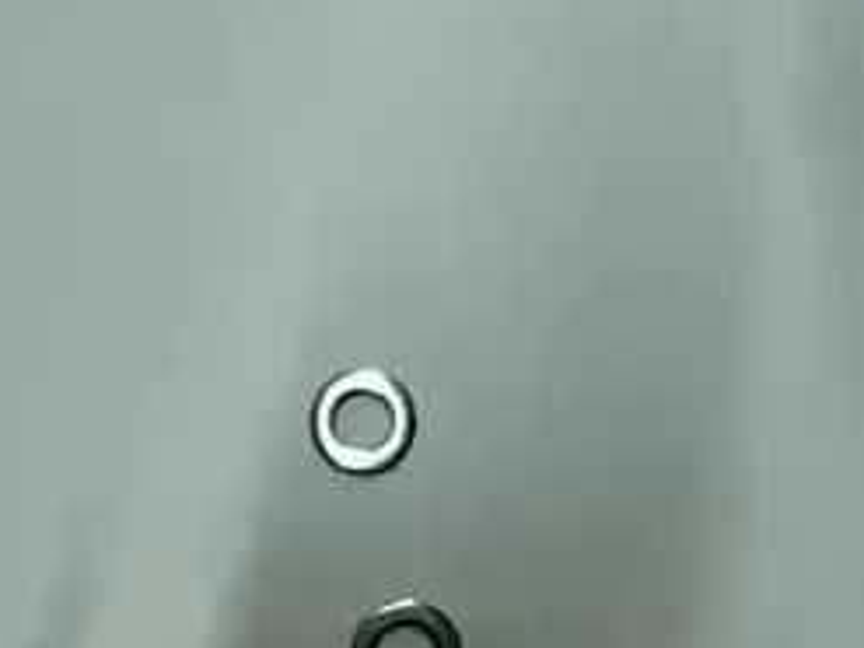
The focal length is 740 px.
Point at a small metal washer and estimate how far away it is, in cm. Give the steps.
Position in the image: (358, 383)
Edges: (363, 369), (363, 474)
Span in the image = 474 - 369 = 105 px
Actual span: about 2.0 cm
Distance from the camera = focal length * actual span / span in the image = 740 * 2.0 / 105 = 14.1 cm
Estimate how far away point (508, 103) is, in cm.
15.4
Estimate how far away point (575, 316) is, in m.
0.141
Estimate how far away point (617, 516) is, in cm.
13.1
